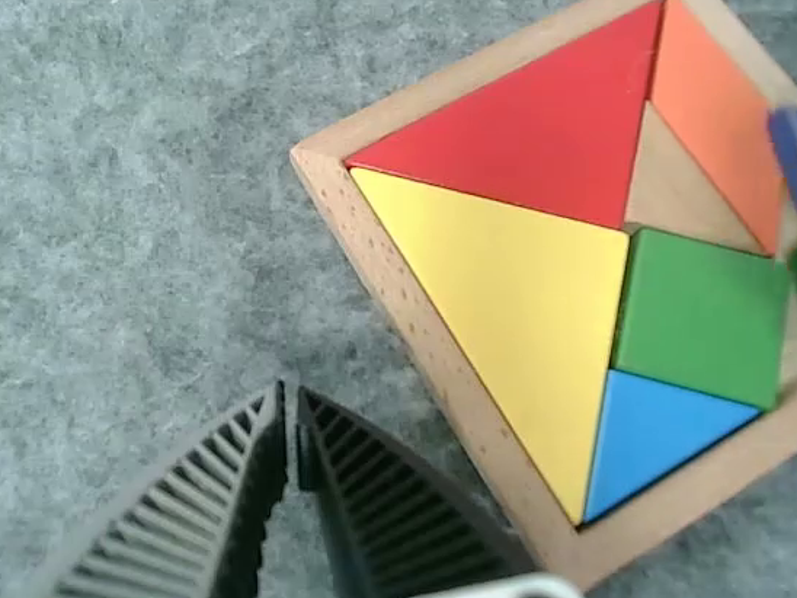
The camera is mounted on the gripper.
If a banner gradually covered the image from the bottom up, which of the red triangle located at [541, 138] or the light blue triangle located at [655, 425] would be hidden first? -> The light blue triangle.
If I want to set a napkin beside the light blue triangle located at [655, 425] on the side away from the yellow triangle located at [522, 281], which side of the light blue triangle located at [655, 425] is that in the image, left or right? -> Right.
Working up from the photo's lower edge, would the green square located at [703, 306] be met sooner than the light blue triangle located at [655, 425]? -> No.
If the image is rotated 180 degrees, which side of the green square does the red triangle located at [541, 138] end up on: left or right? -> Right.
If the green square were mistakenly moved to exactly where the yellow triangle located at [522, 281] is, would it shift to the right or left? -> Left.
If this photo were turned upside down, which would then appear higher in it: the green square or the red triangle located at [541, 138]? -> The green square.
